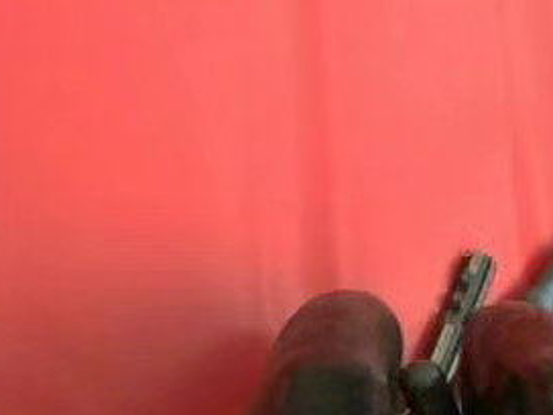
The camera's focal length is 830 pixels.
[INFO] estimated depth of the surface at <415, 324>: 0.124 meters
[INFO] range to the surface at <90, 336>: 0.096 meters
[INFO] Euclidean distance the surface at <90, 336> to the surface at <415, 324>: 0.051 meters
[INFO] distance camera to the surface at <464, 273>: 0.125 meters
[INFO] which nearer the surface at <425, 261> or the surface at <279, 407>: the surface at <279, 407>
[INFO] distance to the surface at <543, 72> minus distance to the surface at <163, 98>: 0.040 meters
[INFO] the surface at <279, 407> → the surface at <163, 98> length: 0.049 meters
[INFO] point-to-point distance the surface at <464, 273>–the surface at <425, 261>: 0.007 meters
